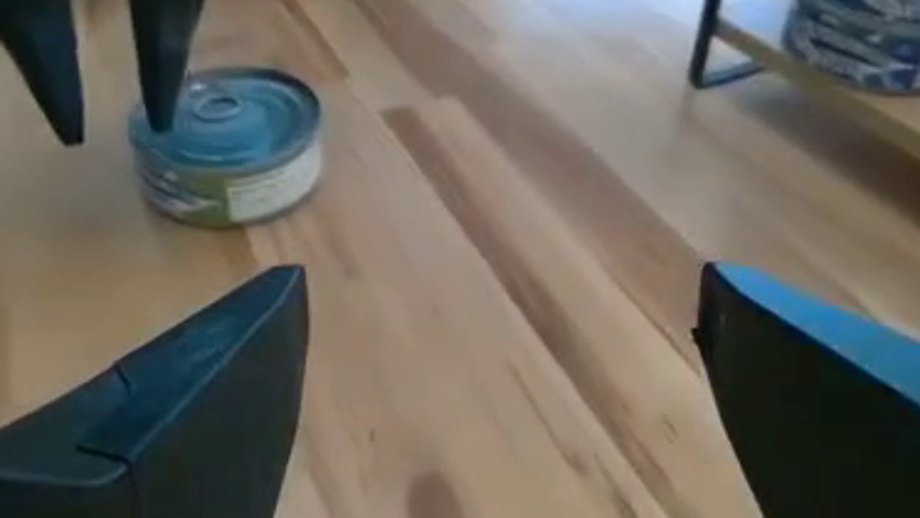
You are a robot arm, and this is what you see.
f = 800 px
Viewed in portrait after an anticlockwise quarter-turn, does the silver-lidded tuna tin at pixel (230,168) lie toward the bottom or top? -> bottom
If the photo were rotated 360 degrees, which side would the silver-lidded tuna tin at pixel (230,168) end up on, right or left? -> left
